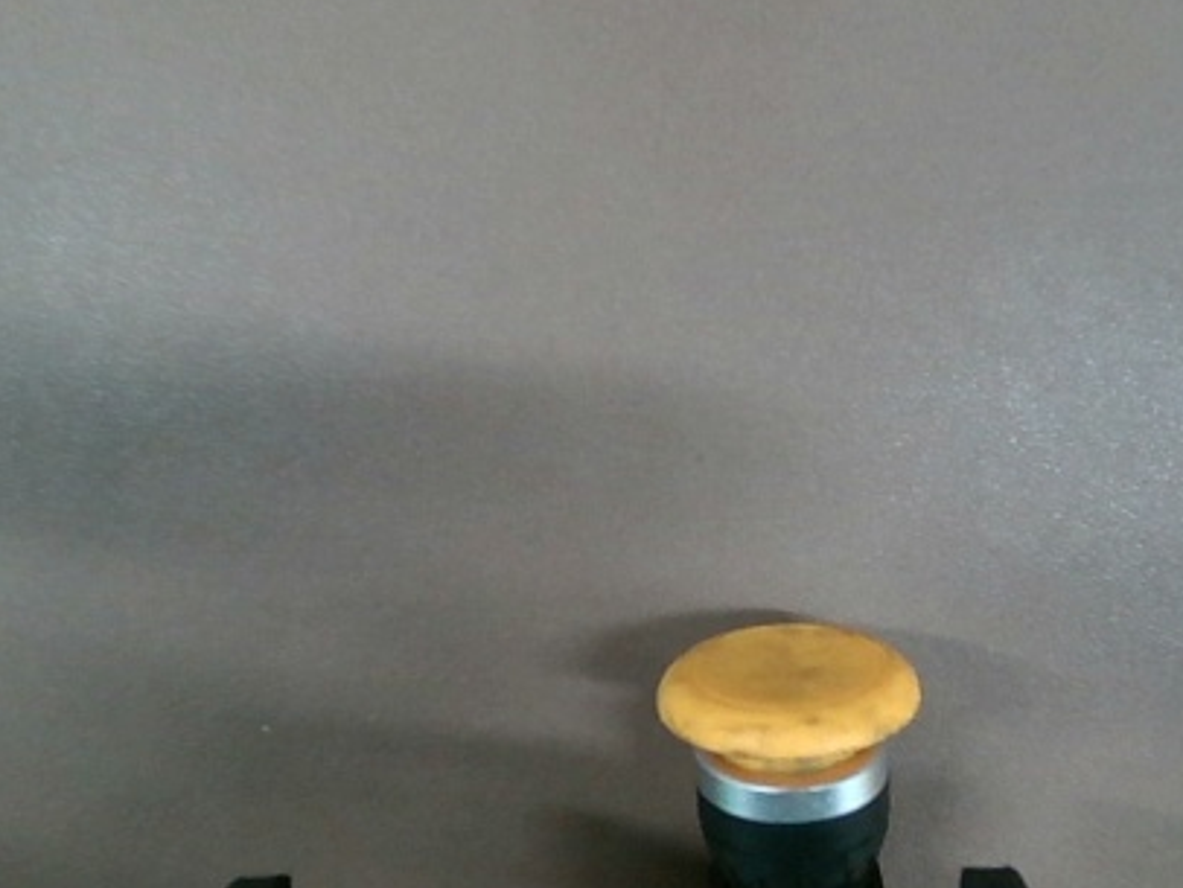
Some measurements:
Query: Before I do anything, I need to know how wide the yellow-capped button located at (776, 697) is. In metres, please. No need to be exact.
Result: 0.04 metres
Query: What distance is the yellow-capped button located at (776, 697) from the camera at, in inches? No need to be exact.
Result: 6 inches
